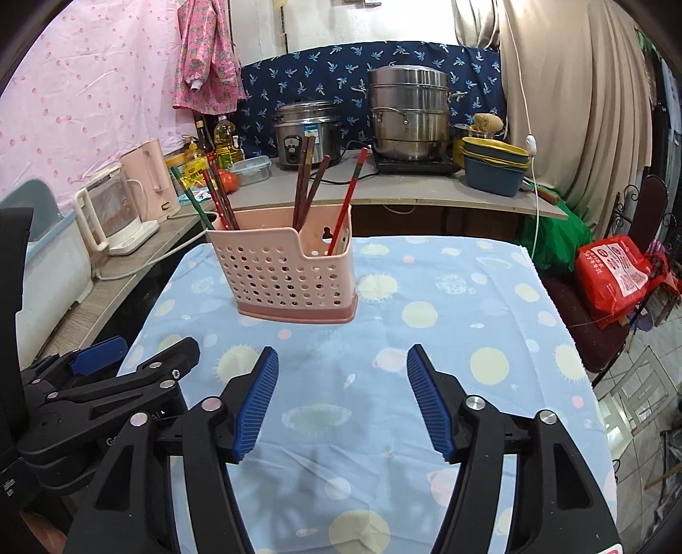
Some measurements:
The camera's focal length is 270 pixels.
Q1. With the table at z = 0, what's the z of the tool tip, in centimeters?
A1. 15.8 centimetres

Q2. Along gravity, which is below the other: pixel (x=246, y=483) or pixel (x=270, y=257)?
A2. Pixel (x=246, y=483)

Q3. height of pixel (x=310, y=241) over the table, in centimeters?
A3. 9.5 centimetres

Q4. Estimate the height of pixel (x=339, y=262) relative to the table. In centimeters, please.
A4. 9.6 centimetres

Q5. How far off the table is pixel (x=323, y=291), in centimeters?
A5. 5.2 centimetres

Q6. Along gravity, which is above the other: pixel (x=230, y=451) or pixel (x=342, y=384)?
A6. Pixel (x=230, y=451)

